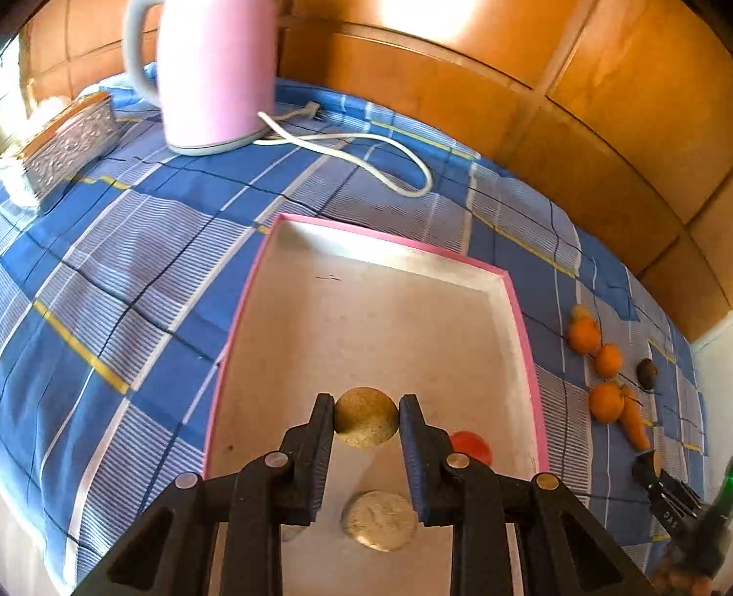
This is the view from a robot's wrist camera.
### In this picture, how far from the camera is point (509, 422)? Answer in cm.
The depth is 18.1 cm.

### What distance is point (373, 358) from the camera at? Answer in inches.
7.3 in or so.

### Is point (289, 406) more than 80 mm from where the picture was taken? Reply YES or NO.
YES

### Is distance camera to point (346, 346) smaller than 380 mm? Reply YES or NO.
YES

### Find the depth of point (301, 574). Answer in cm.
That's 10.0 cm.

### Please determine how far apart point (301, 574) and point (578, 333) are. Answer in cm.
Roughly 30.4 cm.

